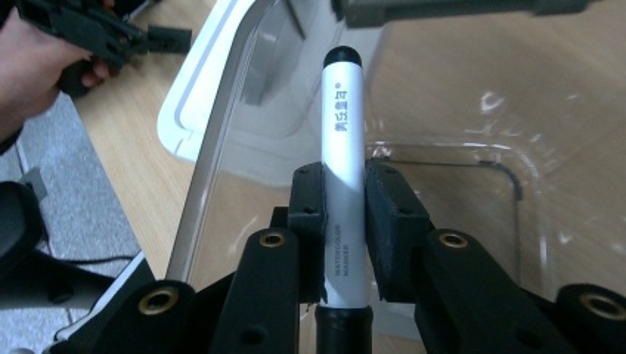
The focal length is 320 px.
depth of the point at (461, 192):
20.6 cm
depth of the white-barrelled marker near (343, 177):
9.8 cm
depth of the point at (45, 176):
122.6 cm
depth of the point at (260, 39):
12.9 cm
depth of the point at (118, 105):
32.1 cm
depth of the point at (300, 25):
13.7 cm
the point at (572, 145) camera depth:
19.8 cm
